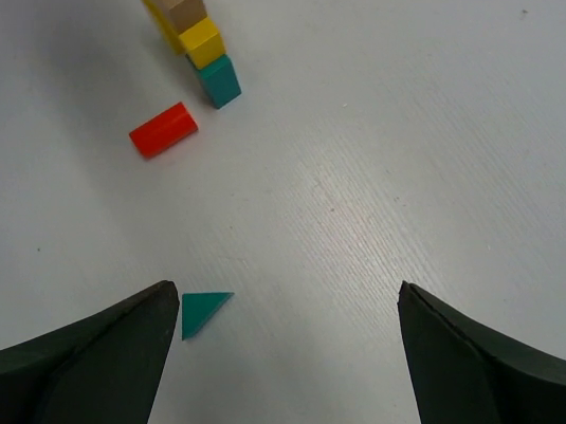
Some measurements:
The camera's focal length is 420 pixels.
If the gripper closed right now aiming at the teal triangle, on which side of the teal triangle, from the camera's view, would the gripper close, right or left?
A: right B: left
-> A
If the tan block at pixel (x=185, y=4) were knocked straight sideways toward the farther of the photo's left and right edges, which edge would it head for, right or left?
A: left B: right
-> B
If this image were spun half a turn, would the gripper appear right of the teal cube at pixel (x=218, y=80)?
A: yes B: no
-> B
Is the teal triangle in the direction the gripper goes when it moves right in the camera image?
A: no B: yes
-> A
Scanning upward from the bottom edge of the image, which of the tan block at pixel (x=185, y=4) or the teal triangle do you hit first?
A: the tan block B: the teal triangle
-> B
